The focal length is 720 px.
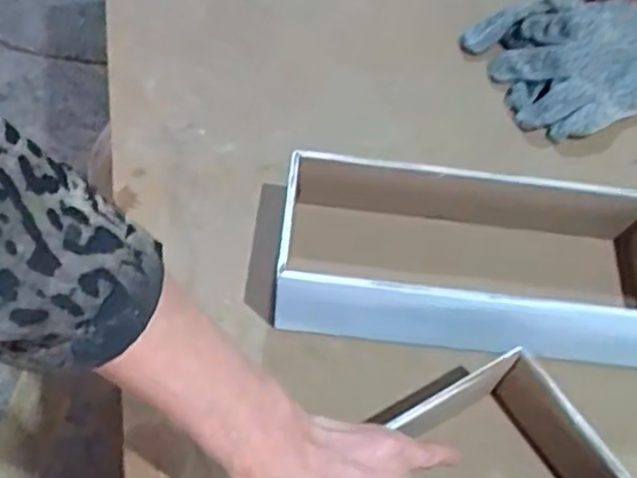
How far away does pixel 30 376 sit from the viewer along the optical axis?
3.864 ft

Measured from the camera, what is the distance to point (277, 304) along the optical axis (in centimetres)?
45.4

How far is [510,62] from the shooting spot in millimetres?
629

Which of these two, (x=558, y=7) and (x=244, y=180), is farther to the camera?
(x=558, y=7)

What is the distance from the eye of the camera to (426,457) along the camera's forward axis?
375 mm

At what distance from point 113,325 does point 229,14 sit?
490 millimetres

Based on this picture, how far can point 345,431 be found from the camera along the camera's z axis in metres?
0.36

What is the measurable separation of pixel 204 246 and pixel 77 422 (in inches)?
29.43

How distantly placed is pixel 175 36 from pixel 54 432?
0.73 metres

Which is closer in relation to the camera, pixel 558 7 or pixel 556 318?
pixel 556 318

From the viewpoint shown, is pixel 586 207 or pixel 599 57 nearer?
pixel 586 207

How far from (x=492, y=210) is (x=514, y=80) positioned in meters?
0.17

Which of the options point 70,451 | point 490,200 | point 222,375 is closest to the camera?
point 222,375

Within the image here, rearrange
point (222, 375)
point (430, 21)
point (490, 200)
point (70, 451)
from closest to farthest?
point (222, 375) < point (490, 200) < point (430, 21) < point (70, 451)

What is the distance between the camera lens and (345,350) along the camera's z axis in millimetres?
473

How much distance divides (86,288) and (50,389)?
3.278 ft

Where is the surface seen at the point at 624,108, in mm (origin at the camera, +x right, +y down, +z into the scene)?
(265, -113, 618)

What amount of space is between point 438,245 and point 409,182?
7.2 centimetres

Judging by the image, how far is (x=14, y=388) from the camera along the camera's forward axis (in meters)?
1.18

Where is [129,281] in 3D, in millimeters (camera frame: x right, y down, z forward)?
(-72, 16, 275)

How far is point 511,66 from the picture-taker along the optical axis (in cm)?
62.8

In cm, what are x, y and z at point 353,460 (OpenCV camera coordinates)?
(1.7, 10.7, 34.6)

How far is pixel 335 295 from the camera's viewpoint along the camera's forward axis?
437 mm
